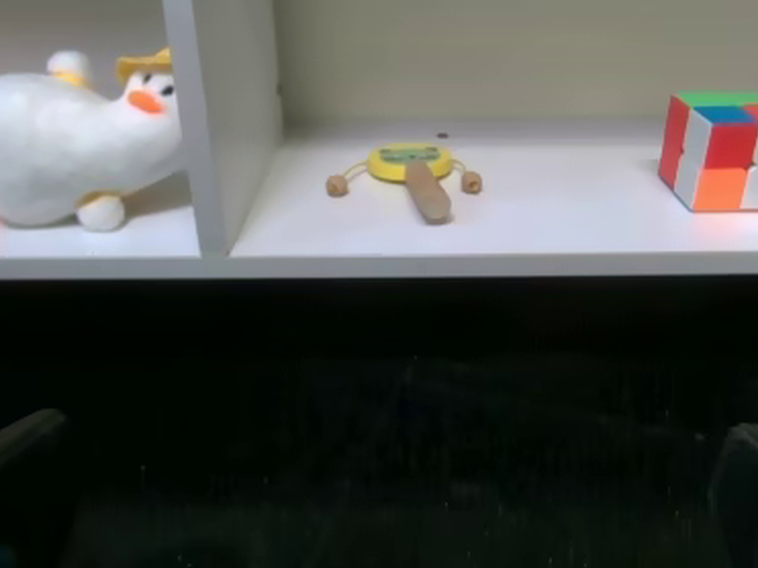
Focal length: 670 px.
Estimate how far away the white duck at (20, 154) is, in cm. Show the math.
True span: about 7.6 cm
Edges: (19, 75), (22, 226)
Span in pixels = sqrt((22 - 19)^2 + (226 - 75)^2) = 151 px
Depth = focal length * true span / span in pixels = 670 * 7.6 / 151 = 33.7 cm
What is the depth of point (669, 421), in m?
0.334
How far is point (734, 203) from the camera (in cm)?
34.8
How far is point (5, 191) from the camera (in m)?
0.329
